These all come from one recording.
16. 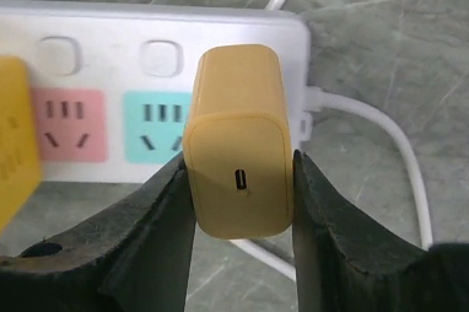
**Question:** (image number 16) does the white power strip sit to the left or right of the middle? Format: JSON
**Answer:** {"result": "left"}

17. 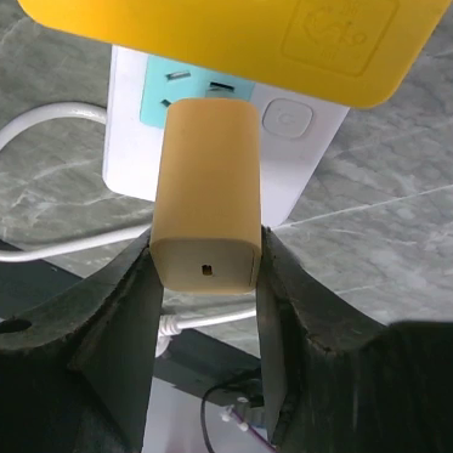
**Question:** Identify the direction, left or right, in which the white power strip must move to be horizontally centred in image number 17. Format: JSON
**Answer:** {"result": "left"}

